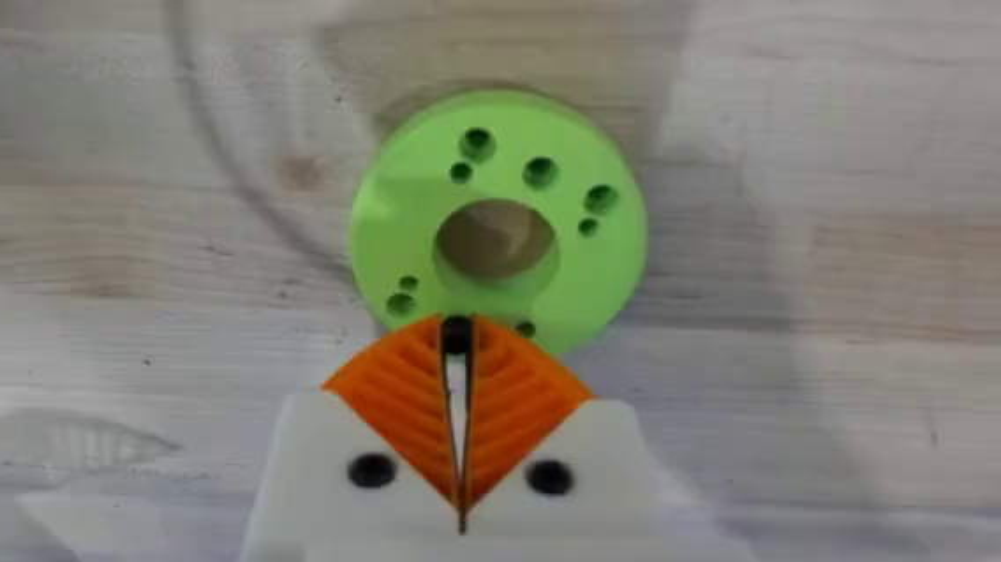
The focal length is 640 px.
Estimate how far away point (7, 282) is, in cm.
23.7
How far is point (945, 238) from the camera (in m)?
0.205
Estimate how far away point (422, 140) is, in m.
0.177
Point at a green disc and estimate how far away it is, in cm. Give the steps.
Pixel: (497, 147)
Edge pixels: (356, 194), (645, 240)
Apparent size = sqrt((645 - 356)^2 + (240 - 194)^2) = 293 px
Real size: about 8.6 cm
Depth = focal length * real size / apparent size = 640 * 8.6 / 293 = 18.8 cm
